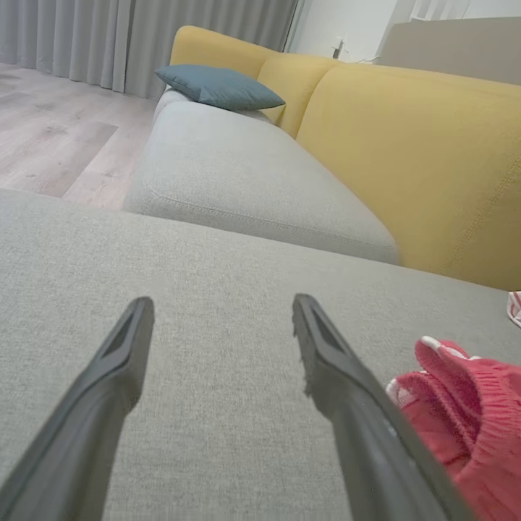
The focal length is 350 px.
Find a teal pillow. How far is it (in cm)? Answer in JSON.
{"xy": [218, 87], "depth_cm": 155.5}
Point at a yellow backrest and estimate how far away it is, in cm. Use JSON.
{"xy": [489, 165], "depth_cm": 61.0}
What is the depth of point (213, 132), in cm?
100.0
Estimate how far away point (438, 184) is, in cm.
70.8
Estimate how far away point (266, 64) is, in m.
2.40
